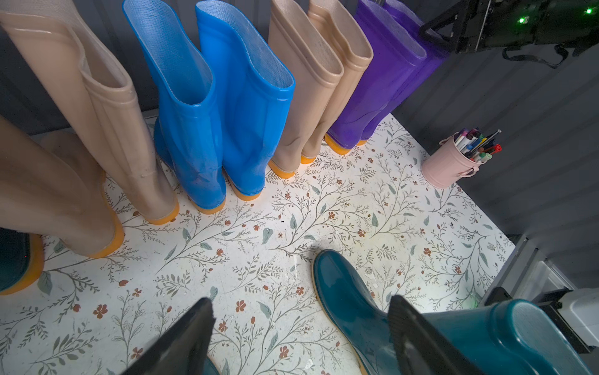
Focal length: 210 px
Q: Quick one: in the hand's frame, is the purple boot at (x=400, y=53) up or down from the tool line, and how far (inches)? Just the number. Count up as positive.
A: +4.5
Q: Find the offset of the blue boot at (x=188, y=142) from the fingertip point, expressed in the gripper frame. (in inches) Just the number. Count left and up and forward as positive.
A: [+4.8, +1.0, +6.4]
Q: Given the gripper's current pointing direction, how far ahead of the fingertips is the purple boot at (x=400, y=53) (inches)? Just the number.
A: 13.2
Q: Right or left: which way to slide the gripper toward the purple boot at (x=400, y=53)?
A: right
